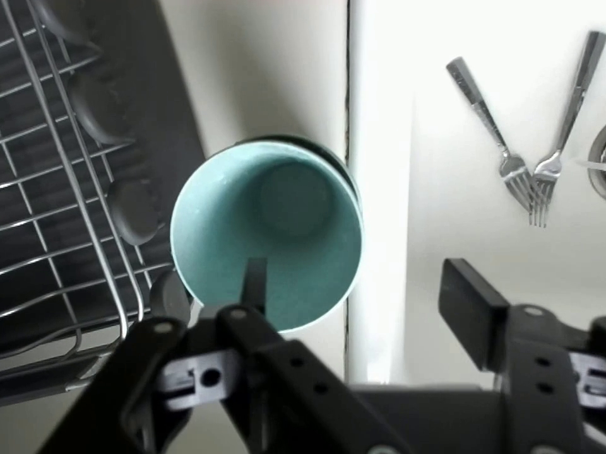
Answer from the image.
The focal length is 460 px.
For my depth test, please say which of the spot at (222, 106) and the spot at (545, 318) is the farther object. The spot at (222, 106).
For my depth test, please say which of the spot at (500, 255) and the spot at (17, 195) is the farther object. The spot at (500, 255).
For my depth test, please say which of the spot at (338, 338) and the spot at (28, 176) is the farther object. The spot at (338, 338).
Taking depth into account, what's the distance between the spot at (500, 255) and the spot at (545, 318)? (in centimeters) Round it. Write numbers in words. Forty-five centimetres.
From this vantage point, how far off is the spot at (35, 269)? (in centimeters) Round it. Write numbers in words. Thirty-five centimetres.
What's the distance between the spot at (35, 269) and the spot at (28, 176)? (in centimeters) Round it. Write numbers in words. Seven centimetres.
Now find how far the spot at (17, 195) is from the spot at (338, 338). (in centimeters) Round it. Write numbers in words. Twenty-eight centimetres.
